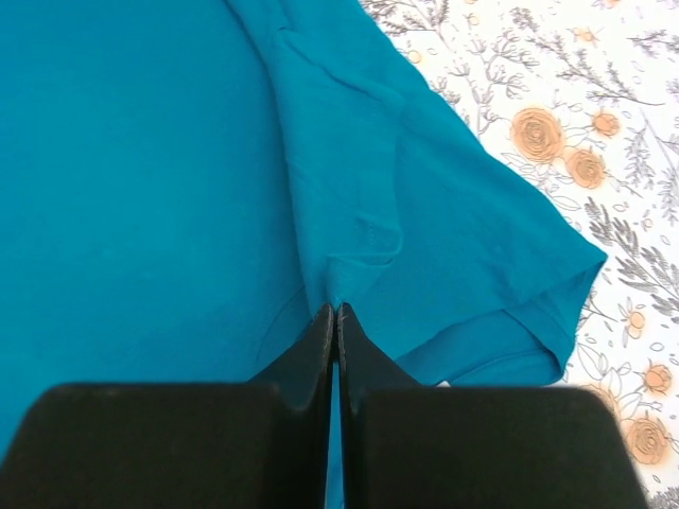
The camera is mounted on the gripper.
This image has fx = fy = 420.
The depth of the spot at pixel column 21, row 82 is 22.0 centimetres.
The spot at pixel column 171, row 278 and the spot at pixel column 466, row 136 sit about 18.7 centimetres from each other.
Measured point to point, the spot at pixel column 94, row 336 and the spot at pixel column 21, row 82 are 14.2 centimetres apart.
